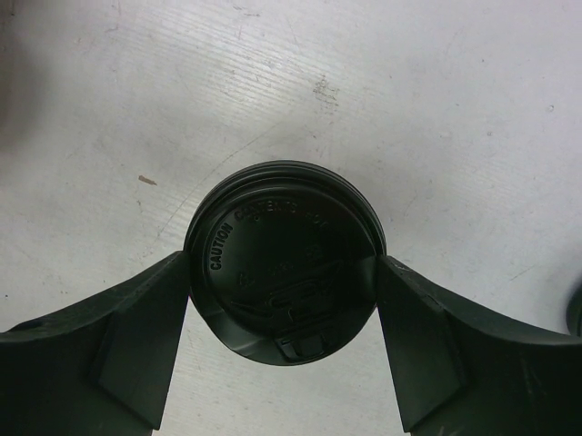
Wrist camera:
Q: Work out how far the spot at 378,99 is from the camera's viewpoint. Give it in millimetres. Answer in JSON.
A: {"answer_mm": 221}
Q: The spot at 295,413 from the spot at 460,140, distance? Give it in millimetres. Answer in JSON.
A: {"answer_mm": 240}
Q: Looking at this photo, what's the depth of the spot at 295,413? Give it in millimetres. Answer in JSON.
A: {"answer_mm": 286}
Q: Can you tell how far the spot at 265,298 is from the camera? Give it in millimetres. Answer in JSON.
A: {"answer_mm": 147}
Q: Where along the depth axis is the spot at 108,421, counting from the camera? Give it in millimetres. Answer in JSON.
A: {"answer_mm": 81}
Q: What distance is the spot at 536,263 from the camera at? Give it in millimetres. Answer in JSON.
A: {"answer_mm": 248}
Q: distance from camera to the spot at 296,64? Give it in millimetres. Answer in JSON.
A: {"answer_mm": 216}
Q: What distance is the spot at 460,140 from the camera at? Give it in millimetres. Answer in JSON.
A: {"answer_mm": 226}
